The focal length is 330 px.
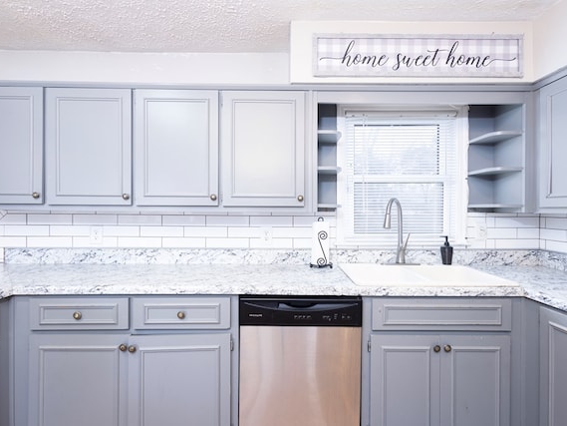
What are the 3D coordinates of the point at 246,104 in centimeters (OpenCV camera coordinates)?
(-21, -62, 187)

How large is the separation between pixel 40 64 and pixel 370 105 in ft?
7.38

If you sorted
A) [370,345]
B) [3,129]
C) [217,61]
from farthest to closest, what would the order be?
[217,61] → [3,129] → [370,345]

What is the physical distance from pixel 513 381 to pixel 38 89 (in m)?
2.93

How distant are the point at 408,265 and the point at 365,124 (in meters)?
0.99

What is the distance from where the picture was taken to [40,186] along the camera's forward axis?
1.87 m

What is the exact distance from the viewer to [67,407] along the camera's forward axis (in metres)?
1.58

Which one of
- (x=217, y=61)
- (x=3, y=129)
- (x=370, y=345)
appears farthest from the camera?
(x=217, y=61)

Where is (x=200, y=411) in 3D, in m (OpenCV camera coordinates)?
(-0.40, 0.96, 1.58)

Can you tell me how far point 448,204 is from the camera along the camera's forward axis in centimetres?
223

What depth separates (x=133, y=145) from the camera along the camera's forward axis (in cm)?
188

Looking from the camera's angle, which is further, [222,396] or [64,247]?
[64,247]

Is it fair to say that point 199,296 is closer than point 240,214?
Yes

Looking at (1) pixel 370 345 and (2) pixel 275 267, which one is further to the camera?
(2) pixel 275 267

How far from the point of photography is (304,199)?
74.2 inches

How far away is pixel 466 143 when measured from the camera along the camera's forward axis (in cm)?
220

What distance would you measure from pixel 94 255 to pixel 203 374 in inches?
45.2

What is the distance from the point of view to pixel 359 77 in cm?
185

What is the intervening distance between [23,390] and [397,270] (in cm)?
209

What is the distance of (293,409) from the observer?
5.18 ft

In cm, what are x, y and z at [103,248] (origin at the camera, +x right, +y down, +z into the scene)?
(-119, 24, 217)

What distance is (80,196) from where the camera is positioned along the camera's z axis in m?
1.88

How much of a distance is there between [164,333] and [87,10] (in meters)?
1.76
